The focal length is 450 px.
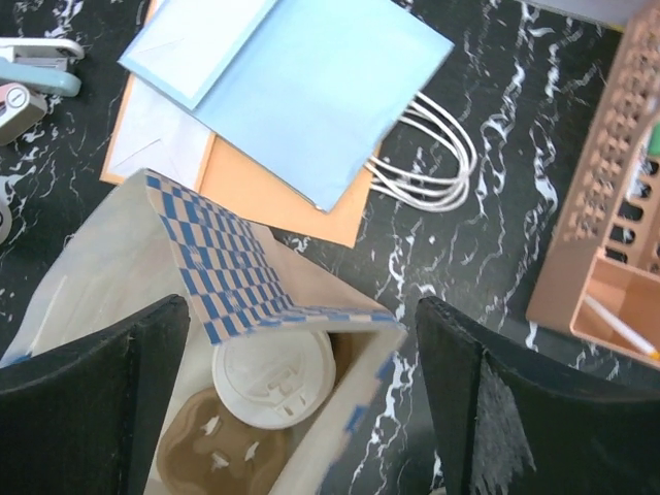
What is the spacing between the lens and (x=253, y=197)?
0.442 meters

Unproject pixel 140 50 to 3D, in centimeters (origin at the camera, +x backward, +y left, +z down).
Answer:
(-44.3, 19.0, -19.8)

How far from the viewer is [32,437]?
0.069 meters

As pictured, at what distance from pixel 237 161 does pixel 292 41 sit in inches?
5.08

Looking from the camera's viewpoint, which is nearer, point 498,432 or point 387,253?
point 498,432

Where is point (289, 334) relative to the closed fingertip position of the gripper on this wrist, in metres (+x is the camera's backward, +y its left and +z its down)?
(-0.169, 0.019, 0.043)

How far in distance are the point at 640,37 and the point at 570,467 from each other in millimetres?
504

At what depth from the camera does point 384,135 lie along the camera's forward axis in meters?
0.430

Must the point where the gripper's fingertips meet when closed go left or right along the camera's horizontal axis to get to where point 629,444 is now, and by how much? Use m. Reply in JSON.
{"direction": "right", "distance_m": 0.045}

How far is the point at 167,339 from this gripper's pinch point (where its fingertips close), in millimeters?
43

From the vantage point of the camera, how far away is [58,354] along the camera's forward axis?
3.65 inches

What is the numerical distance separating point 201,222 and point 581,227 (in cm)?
34.1

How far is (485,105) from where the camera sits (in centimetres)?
44.6

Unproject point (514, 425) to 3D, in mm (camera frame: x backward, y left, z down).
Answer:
(-76, -31, 30)

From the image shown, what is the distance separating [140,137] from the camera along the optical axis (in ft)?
1.470

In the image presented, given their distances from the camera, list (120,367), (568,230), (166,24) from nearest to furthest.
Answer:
(120,367)
(568,230)
(166,24)

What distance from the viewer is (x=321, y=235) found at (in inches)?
17.27

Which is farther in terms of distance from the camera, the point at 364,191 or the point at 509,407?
the point at 364,191

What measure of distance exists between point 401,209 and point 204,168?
199 millimetres

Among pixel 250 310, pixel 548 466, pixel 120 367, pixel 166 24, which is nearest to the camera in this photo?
pixel 548 466

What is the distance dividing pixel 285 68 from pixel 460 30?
0.594 ft

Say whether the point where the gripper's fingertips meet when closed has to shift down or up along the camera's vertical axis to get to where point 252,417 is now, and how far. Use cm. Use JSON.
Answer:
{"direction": "down", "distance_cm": 10.0}

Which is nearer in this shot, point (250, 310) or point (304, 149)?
point (250, 310)

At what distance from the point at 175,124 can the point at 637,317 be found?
1.536 ft

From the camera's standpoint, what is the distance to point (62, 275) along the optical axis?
18.0 cm

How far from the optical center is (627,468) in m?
0.054

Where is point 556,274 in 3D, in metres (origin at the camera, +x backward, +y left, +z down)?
(-0.402, -0.202, 0.024)
